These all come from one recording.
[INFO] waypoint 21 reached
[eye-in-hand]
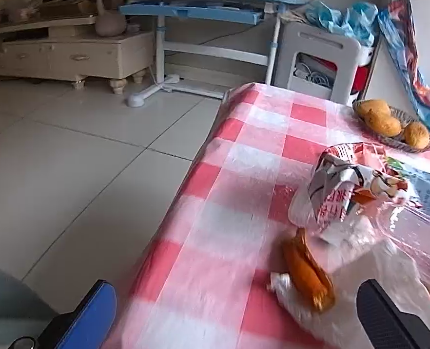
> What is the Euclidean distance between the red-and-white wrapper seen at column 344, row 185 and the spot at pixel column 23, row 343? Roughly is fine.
Around 7 in.
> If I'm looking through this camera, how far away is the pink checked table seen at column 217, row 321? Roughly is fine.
Somewhere near 7 in.
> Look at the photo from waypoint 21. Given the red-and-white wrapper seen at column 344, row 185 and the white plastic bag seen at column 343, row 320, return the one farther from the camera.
The farther one is the red-and-white wrapper.
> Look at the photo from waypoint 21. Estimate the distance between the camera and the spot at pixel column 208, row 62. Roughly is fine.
63 in, roughly.
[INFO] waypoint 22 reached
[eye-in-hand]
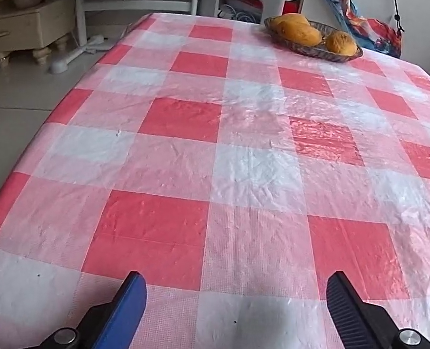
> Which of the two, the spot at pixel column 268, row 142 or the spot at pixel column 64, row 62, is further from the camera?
The farther one is the spot at pixel column 64, row 62.
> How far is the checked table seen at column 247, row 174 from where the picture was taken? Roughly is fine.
It's about 7 in away.
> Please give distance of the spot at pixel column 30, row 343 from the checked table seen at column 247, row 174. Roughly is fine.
I'd say 6 in.
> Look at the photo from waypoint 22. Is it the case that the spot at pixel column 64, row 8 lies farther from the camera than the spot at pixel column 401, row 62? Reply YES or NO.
YES
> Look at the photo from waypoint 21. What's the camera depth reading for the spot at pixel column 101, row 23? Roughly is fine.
Approximately 52 in.
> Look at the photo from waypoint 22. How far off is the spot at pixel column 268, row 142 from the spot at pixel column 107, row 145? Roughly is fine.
They're about 4 in apart.
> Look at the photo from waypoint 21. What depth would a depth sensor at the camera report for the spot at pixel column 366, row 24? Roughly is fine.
The spot at pixel column 366, row 24 sits about 40 in away.
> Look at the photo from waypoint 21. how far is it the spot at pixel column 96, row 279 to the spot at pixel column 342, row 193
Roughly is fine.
My estimate is 26 in.
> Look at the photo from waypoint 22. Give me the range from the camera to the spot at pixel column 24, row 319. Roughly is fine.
Approximately 4 in.
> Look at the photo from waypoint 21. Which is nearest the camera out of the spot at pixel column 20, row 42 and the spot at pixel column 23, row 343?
The spot at pixel column 23, row 343, I think.
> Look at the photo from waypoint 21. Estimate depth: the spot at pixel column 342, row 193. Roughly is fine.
Its depth is about 7 in.
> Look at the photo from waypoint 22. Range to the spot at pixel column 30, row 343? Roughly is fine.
I'd say 4 in.
